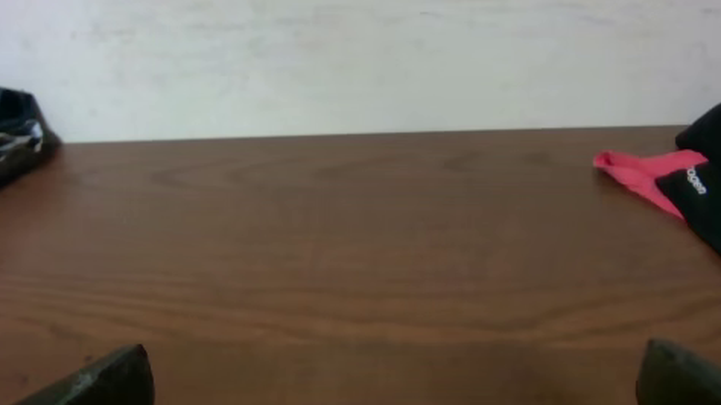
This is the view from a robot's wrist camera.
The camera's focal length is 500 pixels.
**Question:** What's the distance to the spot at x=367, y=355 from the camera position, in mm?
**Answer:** about 317 millimetres

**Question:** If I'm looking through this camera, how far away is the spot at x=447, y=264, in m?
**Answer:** about 0.384 metres

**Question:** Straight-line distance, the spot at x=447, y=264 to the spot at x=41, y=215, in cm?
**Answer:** about 41.7 centimetres

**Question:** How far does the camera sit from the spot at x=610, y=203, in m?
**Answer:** about 0.432 metres

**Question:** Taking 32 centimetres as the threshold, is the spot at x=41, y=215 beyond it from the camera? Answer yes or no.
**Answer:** yes

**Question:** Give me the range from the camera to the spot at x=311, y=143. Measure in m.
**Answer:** about 0.602 metres

